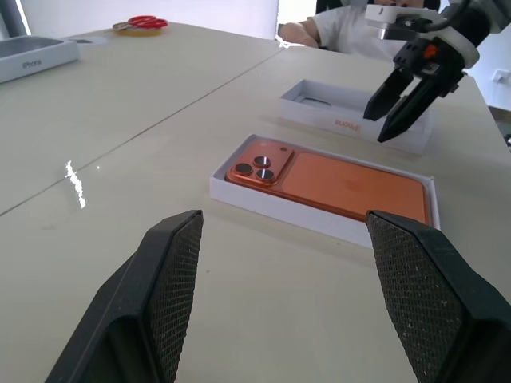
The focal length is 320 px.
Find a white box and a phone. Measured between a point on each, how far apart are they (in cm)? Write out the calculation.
White box: at (307, 217), depth ≈ 24.2 cm
Phone: at (334, 185), depth ≈ 26.1 cm
Offset in the image plane ≈ 3.5 cm
Depth offset = 26.1 - 24.2 = 1.9 cm
Total distance = √(offset in the image plane² + depth offset²) = √(3.5² + 1.9²) = 4.0 cm
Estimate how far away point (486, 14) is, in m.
0.271
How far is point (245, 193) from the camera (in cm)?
25.2
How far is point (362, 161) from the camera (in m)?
0.289
